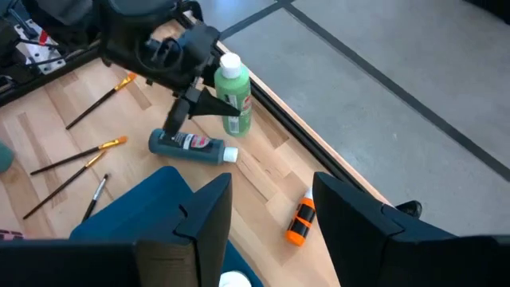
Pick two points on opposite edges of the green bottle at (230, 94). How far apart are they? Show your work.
Physical size: about 5.0 cm
Edge pixels: (217, 96), (250, 92)
Apparent size = sqrt((250 - 217)^2 + (96 - 92)^2) = 33 px
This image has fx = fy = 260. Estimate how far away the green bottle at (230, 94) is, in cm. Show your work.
Depth = focal length * physical size / apparent size = 260 * 5.0 / 33 = 39.4 cm
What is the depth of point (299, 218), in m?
0.433
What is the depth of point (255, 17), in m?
1.935
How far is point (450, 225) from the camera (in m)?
1.294
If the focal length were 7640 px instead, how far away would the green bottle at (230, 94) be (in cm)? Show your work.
Depth = focal length * physical size / apparent size = 7640 * 5.0 / 33 = 1157.6 cm
